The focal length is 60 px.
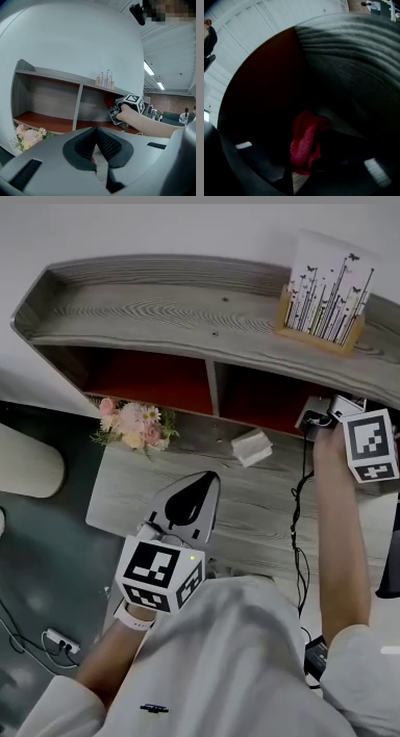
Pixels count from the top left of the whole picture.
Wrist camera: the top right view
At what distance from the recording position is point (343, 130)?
0.093m

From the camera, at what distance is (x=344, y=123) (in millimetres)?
97

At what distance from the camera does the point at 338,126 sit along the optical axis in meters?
0.099

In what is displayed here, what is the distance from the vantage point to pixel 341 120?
0.338ft

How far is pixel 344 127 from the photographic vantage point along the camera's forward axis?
3.69 inches
